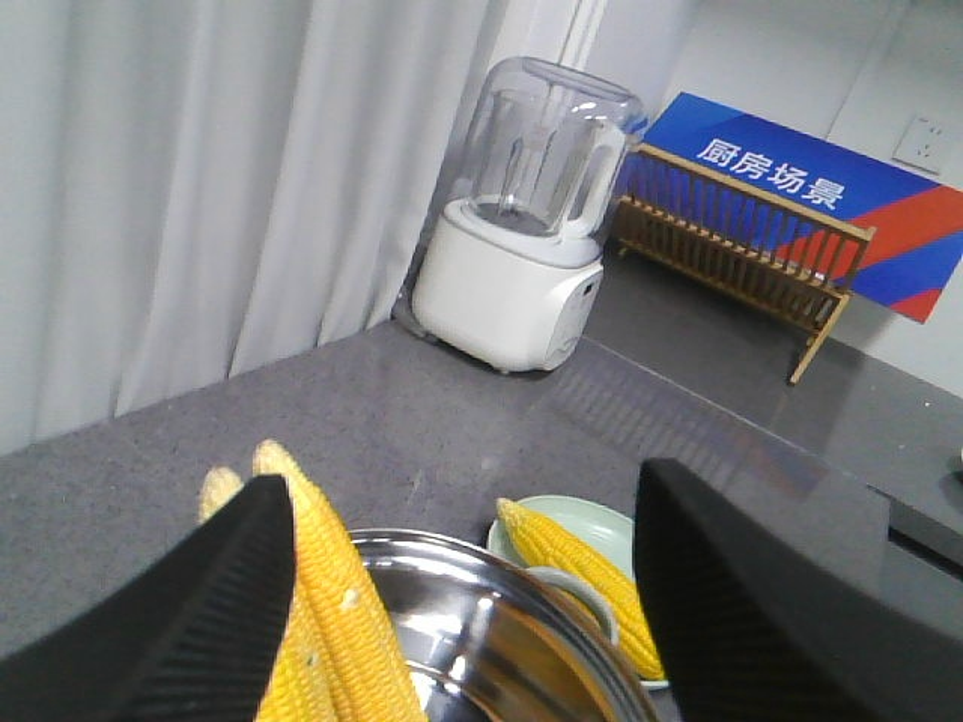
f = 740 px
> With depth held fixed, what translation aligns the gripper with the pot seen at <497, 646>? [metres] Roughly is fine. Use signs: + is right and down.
[+0.02, +0.25]
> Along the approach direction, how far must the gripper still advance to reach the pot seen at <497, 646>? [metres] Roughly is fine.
0.23
